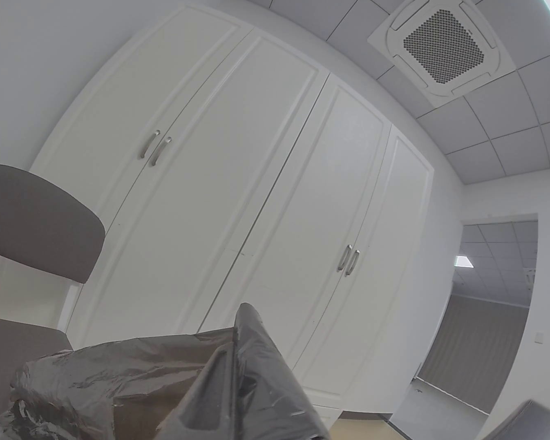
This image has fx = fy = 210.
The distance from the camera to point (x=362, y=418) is 150 centimeters.
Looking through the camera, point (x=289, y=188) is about 74 centimeters away.
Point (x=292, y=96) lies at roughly 79 centimeters from the camera.
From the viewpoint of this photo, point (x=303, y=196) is 76 centimeters away.
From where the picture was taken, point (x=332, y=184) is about 81 centimeters away.
